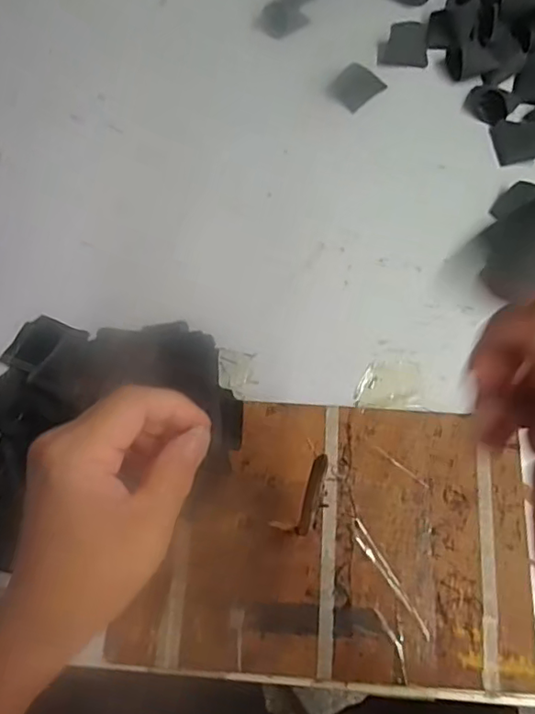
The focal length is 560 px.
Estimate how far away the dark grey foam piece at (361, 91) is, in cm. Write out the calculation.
Edge pixels: (372, 71), (340, 105)
Real size ≈ 4.3 cm
Size in the image = √((372 - 340)² + (105 - 71)²) = 47 px
Depth = focal length × real size / size in the image = 560 × 4.3 / 47 = 51.2 cm
